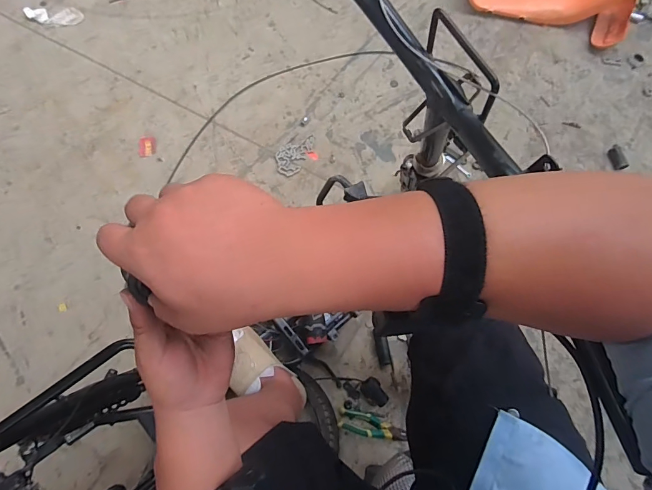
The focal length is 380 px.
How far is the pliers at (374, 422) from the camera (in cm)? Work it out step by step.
Edge pixels: (339, 422), (406, 435)
Physical span across the view ≈ 16.8 cm
Apparent span = √((406 - 339)² + (435 - 422)²) = 68 px
Distance = focal length × physical span / apparent span = 380 × 16.8 / 68 = 93.9 cm
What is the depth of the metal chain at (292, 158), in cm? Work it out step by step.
Edge pixels: (312, 135), (278, 172)
Physical span across the view ≈ 16.4 cm
Apparent span = √((312 - 278)² + (172 - 135)²) = 50 px
Distance = focal length × physical span / apparent span = 380 × 16.4 / 50 = 124.6 cm
